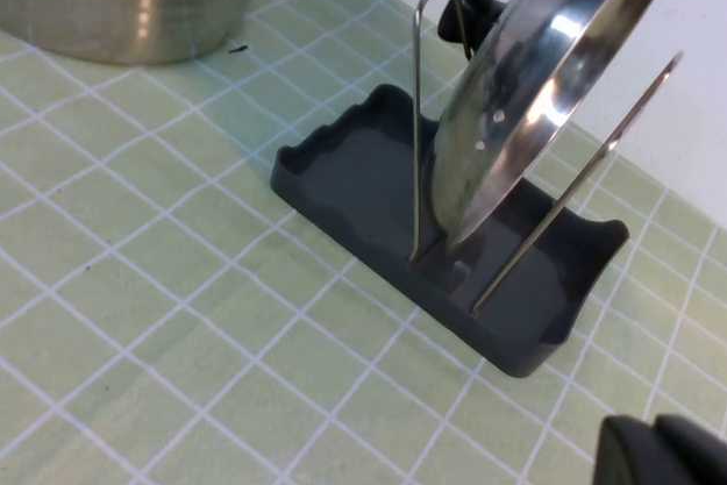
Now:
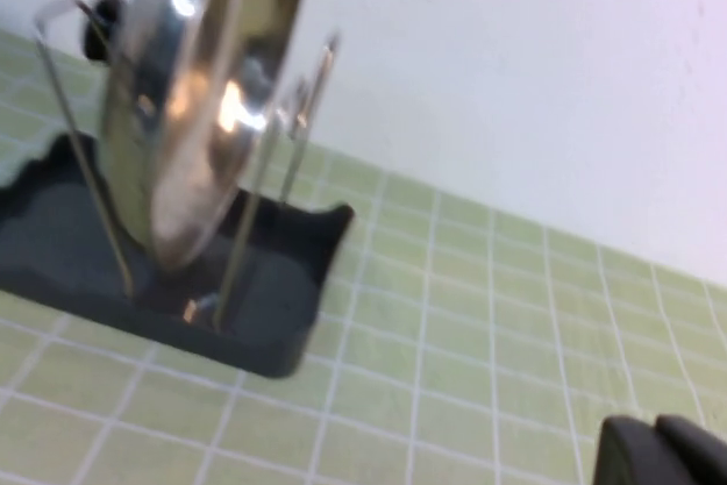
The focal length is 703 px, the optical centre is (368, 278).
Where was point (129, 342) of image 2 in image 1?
[397, 299]
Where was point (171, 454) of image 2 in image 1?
[411, 413]
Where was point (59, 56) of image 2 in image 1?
[392, 0]
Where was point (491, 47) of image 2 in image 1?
out of view
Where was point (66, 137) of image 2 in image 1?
[386, 89]
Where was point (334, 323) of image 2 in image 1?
[576, 338]
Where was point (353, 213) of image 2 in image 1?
[627, 233]
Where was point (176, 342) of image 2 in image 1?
[435, 313]
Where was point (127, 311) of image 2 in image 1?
[404, 272]
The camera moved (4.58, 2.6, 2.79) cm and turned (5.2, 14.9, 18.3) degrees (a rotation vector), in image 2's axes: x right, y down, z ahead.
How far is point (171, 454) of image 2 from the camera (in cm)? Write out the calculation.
In image 1: (411, 413)
Lens distortion: small
Without the rotation = (411, 413) rotated by (-5.2, -14.9, -18.3) degrees = (281, 490)
Parallax in x = 281 − 171 = 110 px
Pixels from centre = 281 − 368 = -87 px
Depth = (focal length × move right − pixels from centre × move ahead) / parallax = (703 × 4.58 − (-87) × 2.79) / 110 = (3219.74 − (-242.73)) / 110 = 3462.47 / 110 = 31.5 cm
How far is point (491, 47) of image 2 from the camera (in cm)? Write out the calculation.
In image 1: out of view, so can't triangulate
Depth ≈ 52.8 cm
